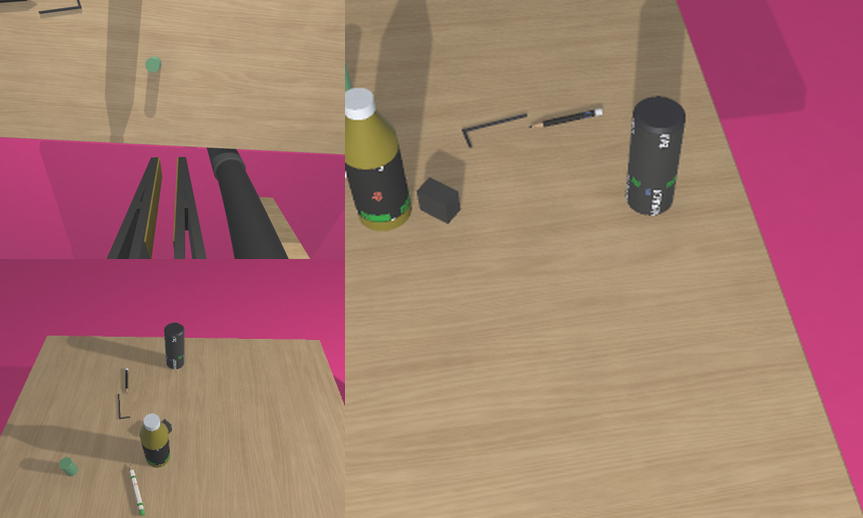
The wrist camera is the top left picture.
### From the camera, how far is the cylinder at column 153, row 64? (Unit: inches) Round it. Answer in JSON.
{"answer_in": 13}

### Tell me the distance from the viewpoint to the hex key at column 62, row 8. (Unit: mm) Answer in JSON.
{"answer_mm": 343}

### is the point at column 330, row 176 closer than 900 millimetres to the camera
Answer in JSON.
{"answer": false}

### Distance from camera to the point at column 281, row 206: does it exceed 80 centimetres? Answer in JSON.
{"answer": true}

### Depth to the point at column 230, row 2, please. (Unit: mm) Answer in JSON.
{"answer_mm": 325}

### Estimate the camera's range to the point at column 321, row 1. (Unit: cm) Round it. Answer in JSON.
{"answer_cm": 32}

